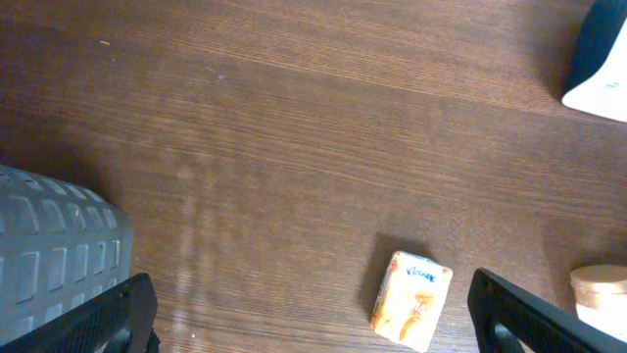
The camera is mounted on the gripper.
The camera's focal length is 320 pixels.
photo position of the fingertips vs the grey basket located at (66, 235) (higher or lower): lower
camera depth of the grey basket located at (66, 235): 21cm
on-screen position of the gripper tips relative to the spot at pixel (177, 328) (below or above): above
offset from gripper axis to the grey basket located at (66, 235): 16cm left, 5cm down
